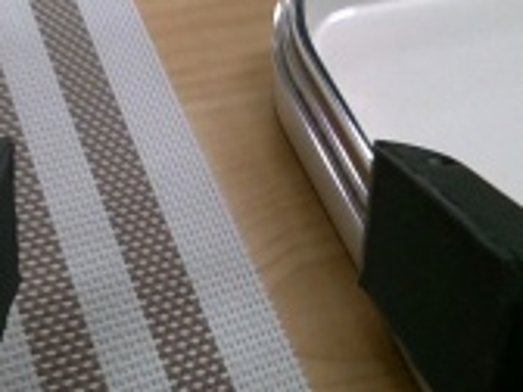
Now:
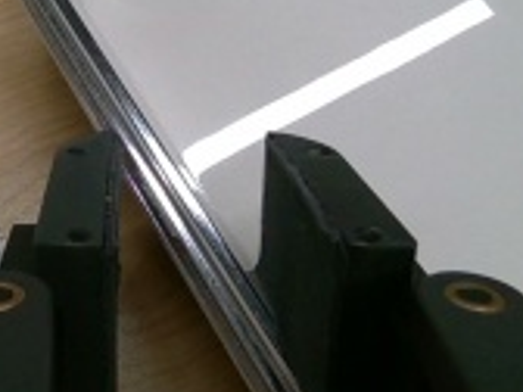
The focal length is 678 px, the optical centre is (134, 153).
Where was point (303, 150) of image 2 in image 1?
on the gripper
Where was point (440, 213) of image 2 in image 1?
out of view
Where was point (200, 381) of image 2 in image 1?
out of view
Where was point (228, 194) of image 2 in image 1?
hidden
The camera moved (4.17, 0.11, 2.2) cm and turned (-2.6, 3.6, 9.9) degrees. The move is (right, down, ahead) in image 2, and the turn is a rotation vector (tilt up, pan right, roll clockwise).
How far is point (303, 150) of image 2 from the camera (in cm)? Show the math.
Same point in image 1: it moves with the camera, so can't triangulate
Depth by eye ~ 9.0 cm
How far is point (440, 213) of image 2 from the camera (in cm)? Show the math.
Same point in image 1: out of view, so can't triangulate
Depth by eye ~ 11.9 cm
